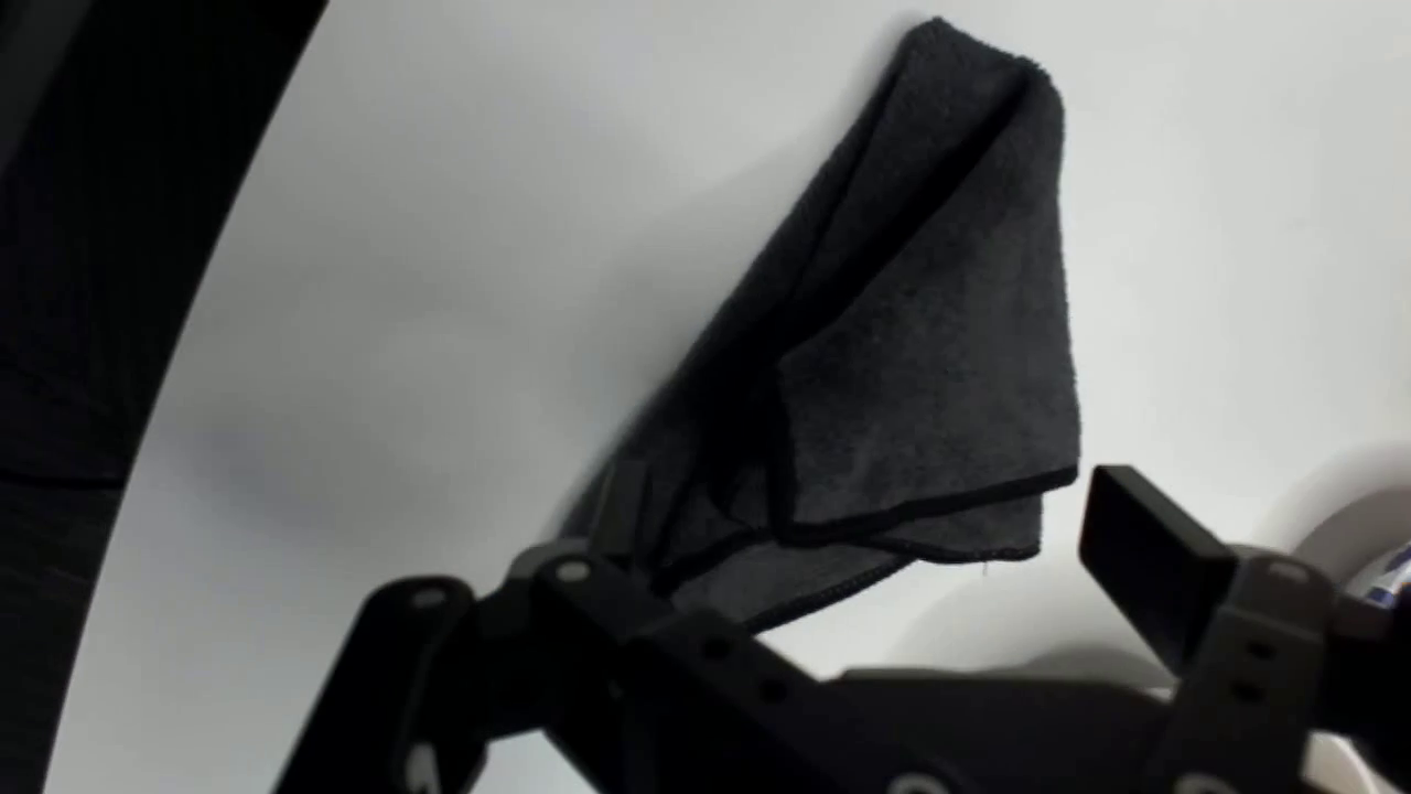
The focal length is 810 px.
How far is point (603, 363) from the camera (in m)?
0.24
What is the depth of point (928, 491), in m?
0.22
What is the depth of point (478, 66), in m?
0.23
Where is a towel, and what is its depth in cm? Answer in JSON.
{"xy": [850, 439], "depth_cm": 20.5}
